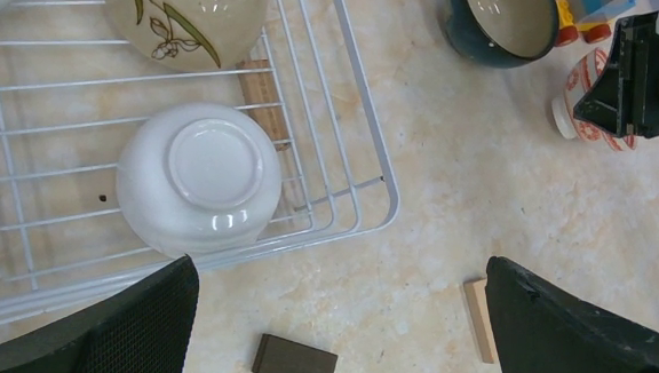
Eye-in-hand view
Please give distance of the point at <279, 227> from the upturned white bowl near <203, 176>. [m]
About 0.108m
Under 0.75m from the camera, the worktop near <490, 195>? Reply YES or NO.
YES
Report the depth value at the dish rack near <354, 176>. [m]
About 0.438m
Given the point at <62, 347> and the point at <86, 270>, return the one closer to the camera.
The point at <62, 347>
